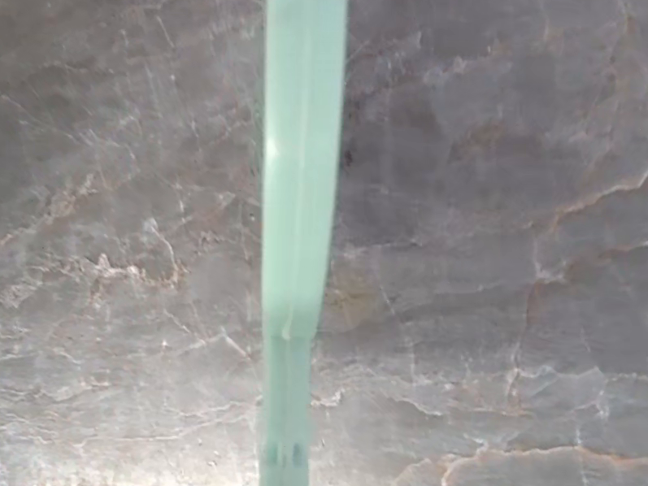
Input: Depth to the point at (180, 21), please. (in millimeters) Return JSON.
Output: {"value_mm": 232}
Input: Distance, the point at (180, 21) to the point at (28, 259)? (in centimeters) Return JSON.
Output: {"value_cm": 11.3}
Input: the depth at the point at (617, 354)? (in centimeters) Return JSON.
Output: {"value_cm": 21.2}
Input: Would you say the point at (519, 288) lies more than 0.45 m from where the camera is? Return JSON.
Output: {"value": false}
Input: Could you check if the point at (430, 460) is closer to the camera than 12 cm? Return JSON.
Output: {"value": false}
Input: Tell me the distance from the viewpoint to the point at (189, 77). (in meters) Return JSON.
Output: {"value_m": 0.229}
